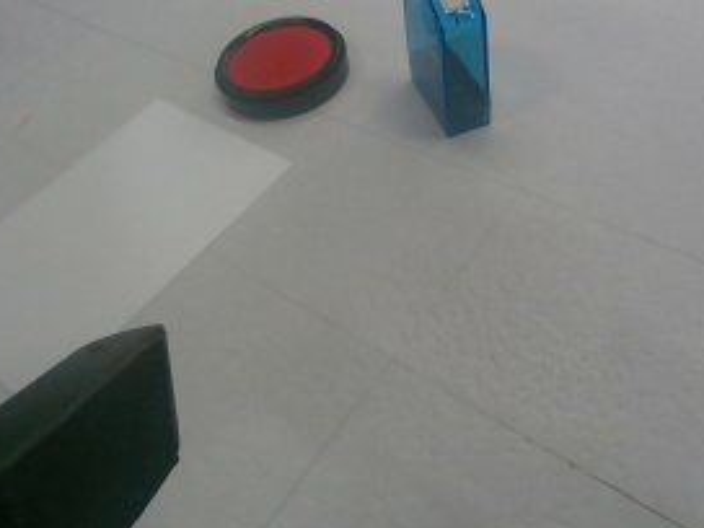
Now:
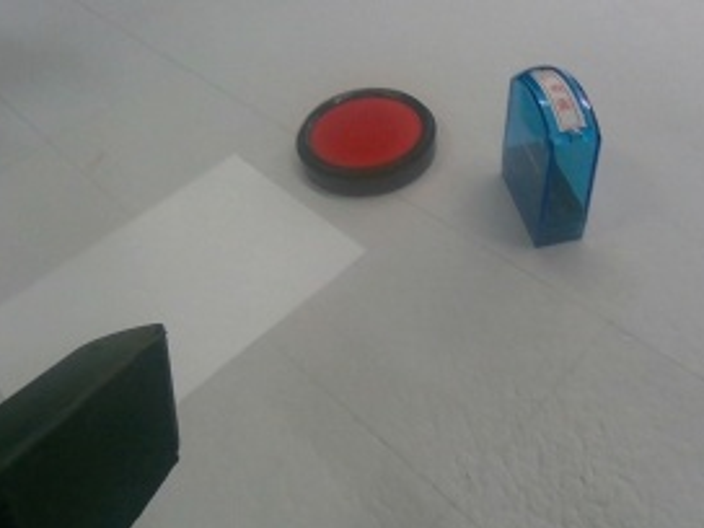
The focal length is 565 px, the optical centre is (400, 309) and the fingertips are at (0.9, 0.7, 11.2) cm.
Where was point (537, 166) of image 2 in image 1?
[436, 58]
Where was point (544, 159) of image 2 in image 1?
[438, 46]
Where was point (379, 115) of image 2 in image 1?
[290, 41]
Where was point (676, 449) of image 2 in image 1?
[586, 283]
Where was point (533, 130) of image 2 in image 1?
[427, 24]
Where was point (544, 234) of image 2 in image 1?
[454, 123]
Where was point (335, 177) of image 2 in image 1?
[254, 102]
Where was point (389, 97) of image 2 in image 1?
[298, 24]
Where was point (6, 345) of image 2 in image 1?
out of view
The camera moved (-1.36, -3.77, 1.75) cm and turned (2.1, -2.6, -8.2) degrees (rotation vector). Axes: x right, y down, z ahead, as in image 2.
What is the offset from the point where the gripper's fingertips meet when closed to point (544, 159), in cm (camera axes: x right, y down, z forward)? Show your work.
Same point in image 1: (438, 46)
Lens distortion: small
Corrected for the turn = (438, 46) rotated by (-2.1, 2.6, 8.2) degrees = (498, 79)
Shift in y = 79 − 159 = -80 px
Pixels from centre = 79 − 309 = -230 px
Depth = (focal length × move down − pixels from centre × move ahead) ÷ shift = (565 × (-3.77) − (-230) × 1.75) ÷ (-80) = (-2130.05 − (-402.5)) ÷ (-80) = -1727.55 ÷ (-80) = 21.6 cm
Right of the camera = (x − centre x) × depth ÷ focal length = (544 − 400) × 21.6 ÷ 565 = 5.5 cm
Down from the camera = (y − centre y) × depth ÷ focal length = (159 − 309) × 21.6 ÷ 565 = -5.7 cm
From the fingertips = (right, down, depth) − fingertips = (5.5, -5.7, 21.6) − (0.9, 0.7, 11.2) = (4.6, -6.4, 10.4) cm
Between the fingers? no
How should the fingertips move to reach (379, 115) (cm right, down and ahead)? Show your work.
Same point in image 1: (290, 41)
Lens distortion: small
Corrected for the turn = (290, 41) rotated by (-2.1, 2.6, 8.2) degrees = (355, 57)
Shift in y = 57 − 115 = -58 px
Pixels from centre = 57 − 309 = -252 px
Depth = (focal length × move down − pixels from centre × move ahead) ÷ shift = (565 × (-3.77) − (-252) × 1.75) ÷ (-58) = (-2130.05 − (-441)) ÷ (-58) = -1689.05 ÷ (-58) = 29.1 cm
Right of the camera = (x − centre x) × depth ÷ focal length = (379 − 400) × 29.1 ÷ 565 = -1.1 cm
Down from the camera = (y − centre y) × depth ÷ focal length = (115 − 309) × 29.1 ÷ 565 = -10.0 cm
From the fingertips = (right, down, depth) − fingertips = (-1.1, -10.0, 29.1) − (0.9, 0.7, 11.2) = (-2.0, -10.7, 17.9) cm
Between the fingers? no
